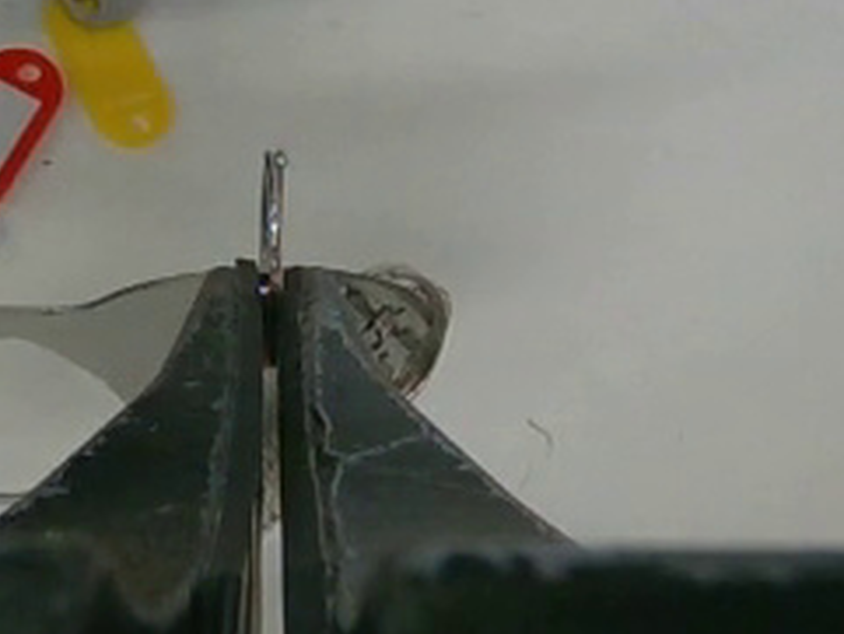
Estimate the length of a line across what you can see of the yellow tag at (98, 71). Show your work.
Real size ≈ 2.2 cm
Endpoints: (70, 87), (144, 48)
Size in pixels = √((144 - 70)² + (87 - 48)²) = 84 px
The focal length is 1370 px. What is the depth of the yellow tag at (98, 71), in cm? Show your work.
Distance from the camera = focal length · real size / size in pixels = 1370 · 2.2 / 84 = 35.9 cm
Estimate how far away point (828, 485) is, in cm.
37.3
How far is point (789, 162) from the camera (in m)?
0.414
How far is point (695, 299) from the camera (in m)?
0.384
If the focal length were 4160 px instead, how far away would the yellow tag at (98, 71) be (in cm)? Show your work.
Distance from the camera = focal length · real size / size in pixels = 4160 · 2.2 / 84 = 109.0 cm
